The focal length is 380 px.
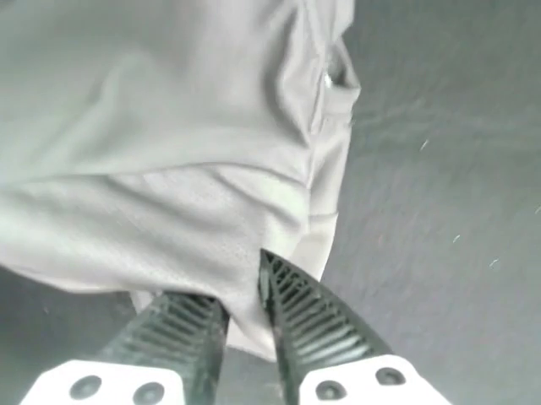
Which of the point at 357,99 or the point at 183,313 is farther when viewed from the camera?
the point at 357,99

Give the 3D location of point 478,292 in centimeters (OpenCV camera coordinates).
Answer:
(13.7, 6.1, 24.8)

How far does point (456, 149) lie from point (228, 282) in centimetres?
17.1

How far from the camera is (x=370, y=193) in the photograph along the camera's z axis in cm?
22.9

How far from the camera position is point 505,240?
0.238 m

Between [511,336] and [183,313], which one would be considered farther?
[511,336]

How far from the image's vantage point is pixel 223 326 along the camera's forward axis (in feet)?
0.337

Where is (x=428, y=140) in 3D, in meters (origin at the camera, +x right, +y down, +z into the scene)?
(0.093, -0.032, 0.220)

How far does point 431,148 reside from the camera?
221 millimetres

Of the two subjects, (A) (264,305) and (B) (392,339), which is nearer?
(A) (264,305)

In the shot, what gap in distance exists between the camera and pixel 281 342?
0.293 feet

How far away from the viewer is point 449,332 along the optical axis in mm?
256

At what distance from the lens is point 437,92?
21.3 centimetres

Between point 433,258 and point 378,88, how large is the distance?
111 mm

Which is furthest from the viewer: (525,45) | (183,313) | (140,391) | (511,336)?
(511,336)

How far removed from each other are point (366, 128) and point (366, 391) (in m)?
0.167

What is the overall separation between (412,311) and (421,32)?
6.68 inches

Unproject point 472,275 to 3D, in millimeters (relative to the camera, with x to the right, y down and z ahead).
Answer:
(131, 50, 245)

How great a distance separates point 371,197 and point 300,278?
5.22 inches

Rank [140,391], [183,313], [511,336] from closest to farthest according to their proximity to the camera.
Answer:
[140,391], [183,313], [511,336]

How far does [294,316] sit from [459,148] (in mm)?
174

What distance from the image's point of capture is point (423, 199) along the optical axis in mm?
230

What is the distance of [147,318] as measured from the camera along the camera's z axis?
9.2 cm
